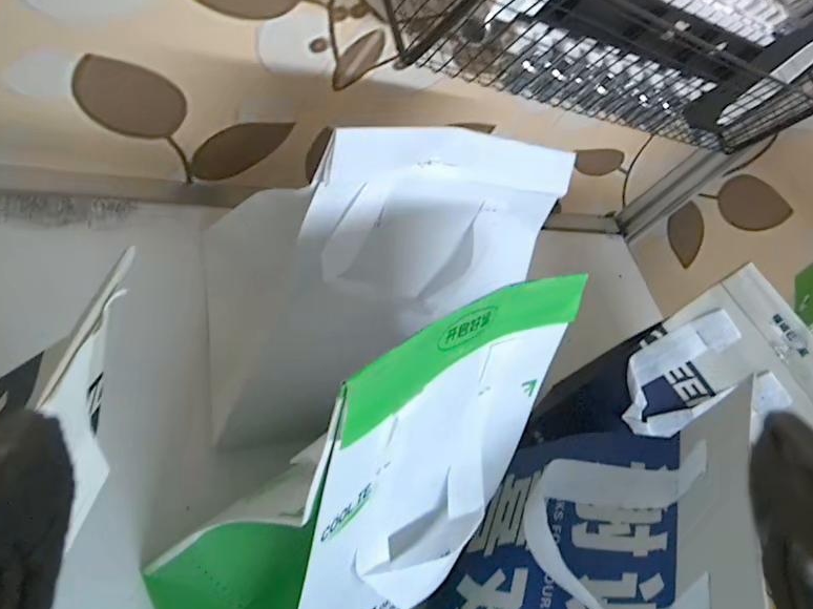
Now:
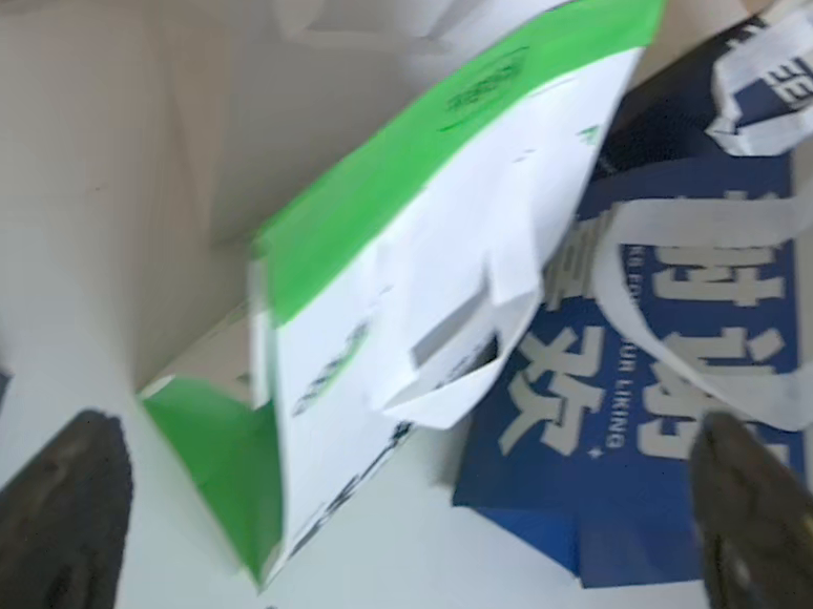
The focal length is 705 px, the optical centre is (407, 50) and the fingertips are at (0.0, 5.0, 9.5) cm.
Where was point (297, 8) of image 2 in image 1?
[335, 261]
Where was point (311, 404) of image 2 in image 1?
[329, 538]
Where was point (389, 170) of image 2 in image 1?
[408, 367]
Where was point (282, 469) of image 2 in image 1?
[297, 593]
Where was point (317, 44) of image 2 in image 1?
[342, 289]
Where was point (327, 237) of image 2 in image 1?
[373, 398]
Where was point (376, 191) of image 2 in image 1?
[401, 379]
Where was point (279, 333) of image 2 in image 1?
[335, 455]
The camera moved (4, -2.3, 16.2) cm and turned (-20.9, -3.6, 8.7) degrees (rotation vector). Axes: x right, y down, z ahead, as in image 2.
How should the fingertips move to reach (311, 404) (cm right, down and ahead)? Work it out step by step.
Match in image 1: (329, 538)
Lens distortion: small, but non-square pixels can throw off triangulation
Depth by eye ≈ 22.8 cm
Right of the camera ≈ -3.1 cm
Down from the camera ≈ 10.7 cm
From the fingertips = (right, down, depth) − fingertips = (-3.1, 10.7, 22.8) − (0.0, 5.0, 9.5) = (-3.1, 5.7, 13.3) cm
Between the fingers? no
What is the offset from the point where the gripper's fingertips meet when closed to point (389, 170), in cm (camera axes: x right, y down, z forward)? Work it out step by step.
Match in image 1: (408, 367)
Lens distortion: small, but non-square pixels can throw off triangulation
Depth by eye ≈ 20.0 cm
Right of the camera ≈ -0.5 cm
Down from the camera ≈ 3.2 cm
From the fingertips = (right, down, depth) − fingertips = (-0.5, 3.2, 20.0) − (0.0, 5.0, 9.5) = (-0.5, -1.8, 10.5) cm
Between the fingers? no
